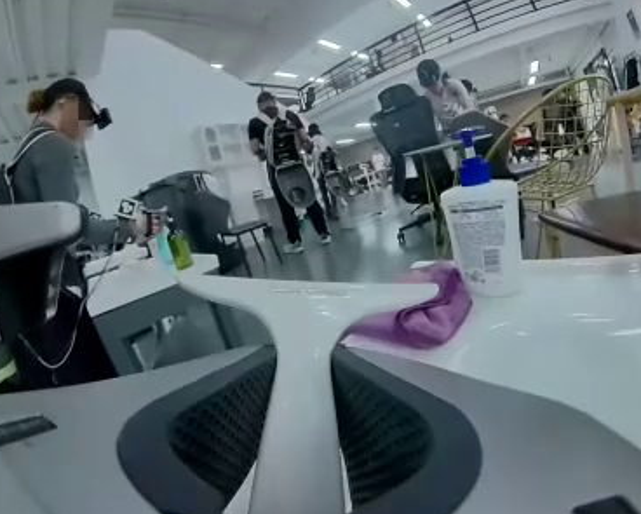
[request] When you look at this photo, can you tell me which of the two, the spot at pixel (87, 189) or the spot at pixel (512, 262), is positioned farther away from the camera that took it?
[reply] the spot at pixel (87, 189)
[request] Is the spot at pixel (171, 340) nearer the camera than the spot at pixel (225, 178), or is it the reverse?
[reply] the spot at pixel (171, 340)
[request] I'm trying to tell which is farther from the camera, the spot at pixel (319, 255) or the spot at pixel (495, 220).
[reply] the spot at pixel (319, 255)
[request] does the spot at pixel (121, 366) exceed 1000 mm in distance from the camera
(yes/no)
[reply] no
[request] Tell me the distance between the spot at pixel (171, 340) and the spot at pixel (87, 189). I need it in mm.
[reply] 4270 mm
